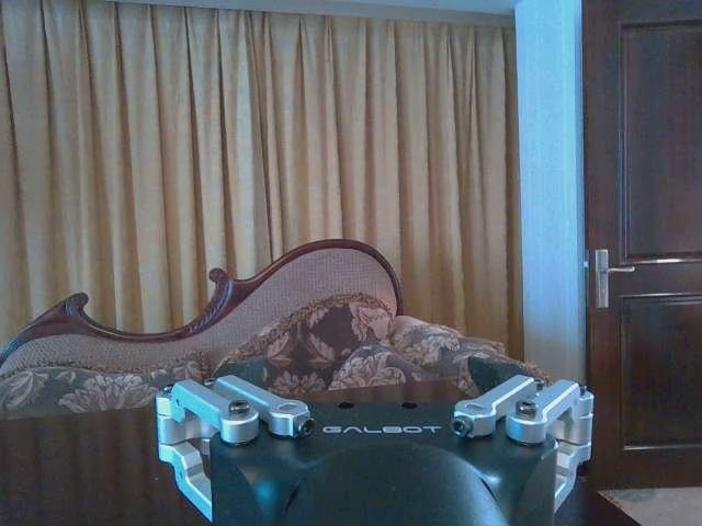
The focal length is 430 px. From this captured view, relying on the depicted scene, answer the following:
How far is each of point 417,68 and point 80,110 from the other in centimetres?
185.2

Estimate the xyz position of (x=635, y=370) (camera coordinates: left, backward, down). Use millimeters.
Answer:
(-1187, -1743, 431)

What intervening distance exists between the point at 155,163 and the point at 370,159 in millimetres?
1176

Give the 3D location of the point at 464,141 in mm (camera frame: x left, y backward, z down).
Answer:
(-720, -2602, -756)

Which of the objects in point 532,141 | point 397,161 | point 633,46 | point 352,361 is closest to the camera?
point 352,361

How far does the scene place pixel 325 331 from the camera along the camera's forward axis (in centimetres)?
161.8

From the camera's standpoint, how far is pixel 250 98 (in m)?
2.31

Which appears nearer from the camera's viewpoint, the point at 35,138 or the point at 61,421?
the point at 61,421

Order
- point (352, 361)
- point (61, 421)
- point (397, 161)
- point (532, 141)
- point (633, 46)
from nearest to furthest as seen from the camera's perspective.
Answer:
point (61, 421) → point (352, 361) → point (633, 46) → point (532, 141) → point (397, 161)

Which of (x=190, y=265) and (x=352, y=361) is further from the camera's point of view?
(x=190, y=265)

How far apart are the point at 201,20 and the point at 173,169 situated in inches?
31.95

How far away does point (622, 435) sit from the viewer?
1761mm

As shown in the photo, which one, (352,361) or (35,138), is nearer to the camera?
(352,361)

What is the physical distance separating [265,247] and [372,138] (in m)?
0.88

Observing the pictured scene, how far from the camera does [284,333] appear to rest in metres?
1.62

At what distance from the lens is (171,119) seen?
2.26m

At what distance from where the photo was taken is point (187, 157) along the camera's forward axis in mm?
2278

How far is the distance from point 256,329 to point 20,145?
1.57 meters

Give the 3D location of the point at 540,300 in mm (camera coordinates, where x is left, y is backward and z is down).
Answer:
(-959, -2111, 172)

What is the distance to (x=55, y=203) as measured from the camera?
2174 millimetres

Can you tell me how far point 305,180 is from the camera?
2.45 m

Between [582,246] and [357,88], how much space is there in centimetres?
148.9

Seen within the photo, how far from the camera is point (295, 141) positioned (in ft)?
7.91
